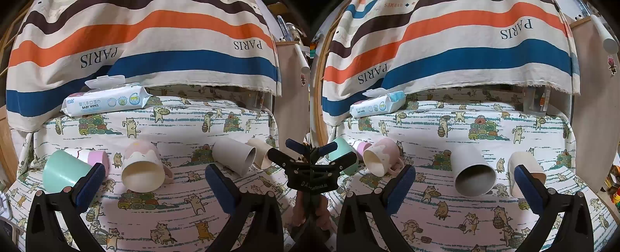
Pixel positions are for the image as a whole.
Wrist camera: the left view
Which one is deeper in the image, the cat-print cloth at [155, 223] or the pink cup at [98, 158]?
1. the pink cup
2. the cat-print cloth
1
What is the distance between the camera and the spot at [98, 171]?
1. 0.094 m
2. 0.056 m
1
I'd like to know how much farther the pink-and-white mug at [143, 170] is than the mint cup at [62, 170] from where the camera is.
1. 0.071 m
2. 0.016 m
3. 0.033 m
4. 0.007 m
1
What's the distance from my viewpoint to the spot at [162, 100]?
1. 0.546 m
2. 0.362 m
2
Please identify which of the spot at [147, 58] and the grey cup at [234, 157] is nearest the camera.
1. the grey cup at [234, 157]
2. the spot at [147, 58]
1
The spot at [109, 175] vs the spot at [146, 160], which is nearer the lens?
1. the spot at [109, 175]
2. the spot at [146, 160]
2
